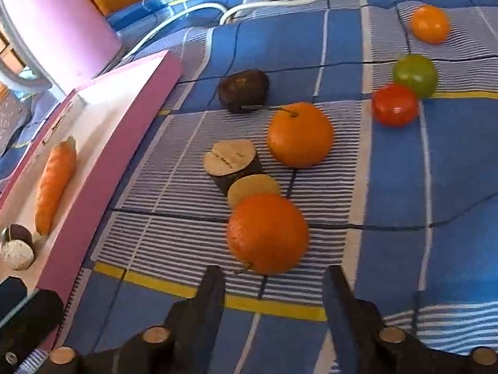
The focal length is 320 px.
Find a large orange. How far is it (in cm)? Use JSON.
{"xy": [267, 227], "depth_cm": 13.7}
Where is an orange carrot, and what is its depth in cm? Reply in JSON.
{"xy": [61, 161], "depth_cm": 26.2}
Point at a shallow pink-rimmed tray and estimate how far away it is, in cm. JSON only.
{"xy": [111, 112], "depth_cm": 32.6}
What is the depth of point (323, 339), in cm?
12.5
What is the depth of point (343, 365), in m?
0.080
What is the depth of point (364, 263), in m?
0.143
